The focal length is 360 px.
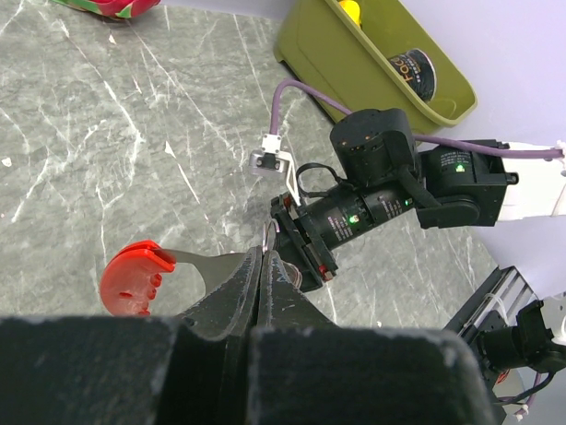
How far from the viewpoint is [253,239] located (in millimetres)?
481

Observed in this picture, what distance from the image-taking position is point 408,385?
0.031m

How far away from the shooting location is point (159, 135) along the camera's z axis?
1.577ft

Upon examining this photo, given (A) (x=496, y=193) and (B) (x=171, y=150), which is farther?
(B) (x=171, y=150)

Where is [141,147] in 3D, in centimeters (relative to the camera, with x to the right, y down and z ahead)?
(-18.0, -8.2, 45.6)

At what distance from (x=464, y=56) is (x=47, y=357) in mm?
930

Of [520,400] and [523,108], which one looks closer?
[520,400]

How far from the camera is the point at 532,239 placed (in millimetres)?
788

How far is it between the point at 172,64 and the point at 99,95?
14.1cm

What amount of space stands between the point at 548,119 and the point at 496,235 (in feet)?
0.878

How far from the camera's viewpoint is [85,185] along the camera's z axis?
395mm

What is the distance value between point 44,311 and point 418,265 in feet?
1.835

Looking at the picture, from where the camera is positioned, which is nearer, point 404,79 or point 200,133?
point 200,133

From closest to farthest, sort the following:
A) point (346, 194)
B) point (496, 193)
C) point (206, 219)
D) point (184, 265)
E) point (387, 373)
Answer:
point (387, 373), point (496, 193), point (346, 194), point (184, 265), point (206, 219)

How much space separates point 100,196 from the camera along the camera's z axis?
15.70 inches

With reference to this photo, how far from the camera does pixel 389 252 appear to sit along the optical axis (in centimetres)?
61.8

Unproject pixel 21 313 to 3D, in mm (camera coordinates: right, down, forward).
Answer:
(-230, 89, 311)

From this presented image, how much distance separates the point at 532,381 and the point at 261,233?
22.72 inches

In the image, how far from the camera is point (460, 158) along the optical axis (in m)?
0.346

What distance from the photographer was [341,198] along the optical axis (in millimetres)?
377

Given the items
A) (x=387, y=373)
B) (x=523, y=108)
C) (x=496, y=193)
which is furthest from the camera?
(x=523, y=108)

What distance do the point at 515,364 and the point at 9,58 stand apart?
32.50 inches

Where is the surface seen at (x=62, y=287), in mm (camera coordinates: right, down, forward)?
(-210, 71, 337)
